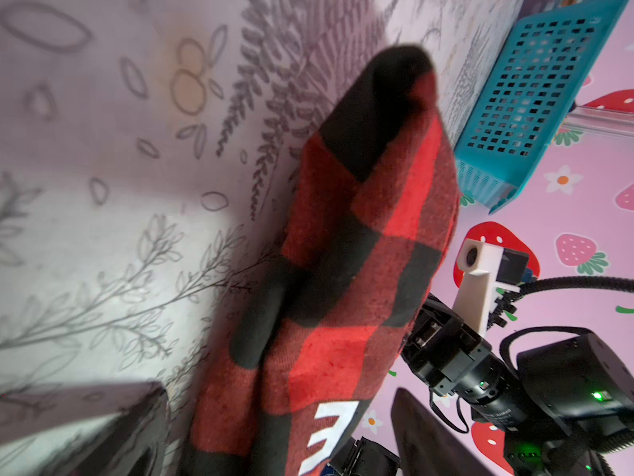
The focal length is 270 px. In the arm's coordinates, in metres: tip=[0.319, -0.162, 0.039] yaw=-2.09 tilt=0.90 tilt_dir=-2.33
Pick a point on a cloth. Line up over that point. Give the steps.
Cloth: pixel (296, 374)
Going straight down, the gripper lands at: (279, 399)
Gap right in the picture ≈ 0.009 m
Gap up in the picture ≈ 0.005 m
Picture right, in the arm's axes = (cos(yaw), sin(yaw)) = (cos(-2.09), sin(-2.09)) = (-0.496, -0.868)
Picture up, in the arm's axes = (-sin(yaw), cos(yaw)) = (0.868, -0.496)
Move = gap right * picture right + gap up * picture up = 0.009 * (-0.496, -0.868) + 0.005 * (0.868, -0.496) = (0.000, -0.010) m
Target = tip + move = (0.319, -0.162) + (0.000, -0.010) = (0.319, -0.172) m
Length of the move = sqrt(0.000^2 + (-0.010)^2) = 0.010 m
Lined up before the move (within 0.02 m)? 0.010 < 0.02, so yes
